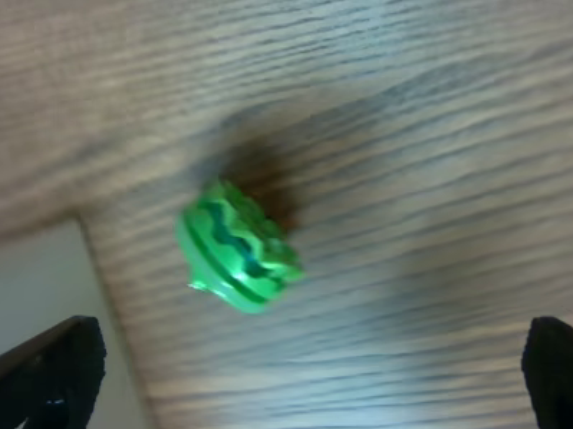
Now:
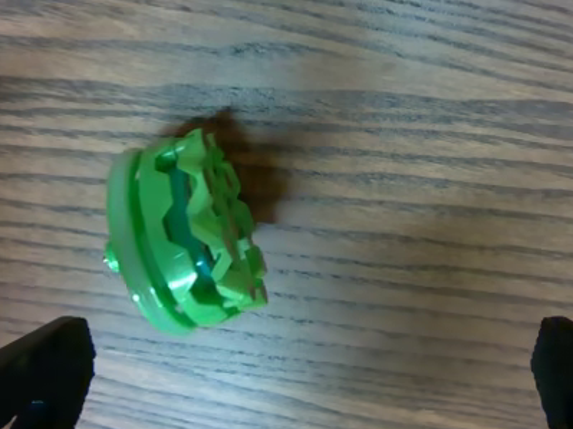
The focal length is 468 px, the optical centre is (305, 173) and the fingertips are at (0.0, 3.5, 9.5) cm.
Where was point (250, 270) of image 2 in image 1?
[284, 255]
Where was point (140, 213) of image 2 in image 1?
[198, 237]
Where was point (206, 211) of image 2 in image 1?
[236, 220]
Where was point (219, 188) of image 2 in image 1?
[243, 209]
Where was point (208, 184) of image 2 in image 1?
[233, 206]
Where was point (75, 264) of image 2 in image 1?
[179, 311]
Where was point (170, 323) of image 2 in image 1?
[247, 303]
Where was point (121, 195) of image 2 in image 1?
[183, 232]
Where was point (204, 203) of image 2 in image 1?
[233, 216]
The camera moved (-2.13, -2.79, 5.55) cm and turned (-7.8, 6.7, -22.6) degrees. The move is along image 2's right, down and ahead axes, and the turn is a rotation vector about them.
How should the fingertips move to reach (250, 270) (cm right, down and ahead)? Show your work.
Match in image 1: (284, 255)
Lens distortion: small
With the camera's turn undone = (284, 255) rotated by (7.8, -6.7, 22.6) degrees = (213, 168)
Disparity in y = 168 − 270 = -102 px
Pixels from centre = 168 − 173 = -5 px
Depth = (focal length × move down − pixels from centre × move ahead) / disparity = (468 × (-2.79) − (-5) × 5.55) / (-102) = (-1305.72 − (-27.75)) / (-102) = -1277.97 / (-102) = 12.5 cm
Right of the camera = (x − centre x) × depth / focal length = (250 − 305) × 12.5 / 468 = -1.5 cm
Down from the camera = (y − centre y) × depth / focal length = (270 − 173) × 12.5 / 468 = 2.6 cm
From the fingertips = (right, down, depth) − fingertips = (-1.5, 2.6, 12.5) − (0.0, 3.5, 9.5) = (-1.5, -0.9, 3.0) cm
Would closing now pinch that exact spot? no
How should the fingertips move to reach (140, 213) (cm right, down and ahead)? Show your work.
Match in image 1: (198, 237)
Lens distortion: small
With the camera's turn undone = (198, 237) rotated by (7.8, -6.7, 22.6) degrees = (136, 117)
Disparity in y = 117 − 213 = -96 px
Pixels from centre = 117 − 173 = -56 px
Depth = (focal length × move down − pixels from centre × move ahead) / disparity = (468 × (-2.79) − (-56) × 5.55) / (-96) = (-1305.72 − (-310.8)) / (-96) = -994.92 / (-96) = 10.4 cm
Right of the camera = (x − centre x) × depth / focal length = (140 − 305) × 10.4 / 468 = -3.7 cm
Down from the camera = (y − centre y) × depth / focal length = (213 − 173) × 10.4 / 468 = 0.9 cm
From the fingertips = (right, down, depth) − fingertips = (-3.7, 0.9, 10.4) − (0.0, 3.5, 9.5) = (-3.7, -2.6, 0.9) cm
Would closing now pinch that exact spot? no
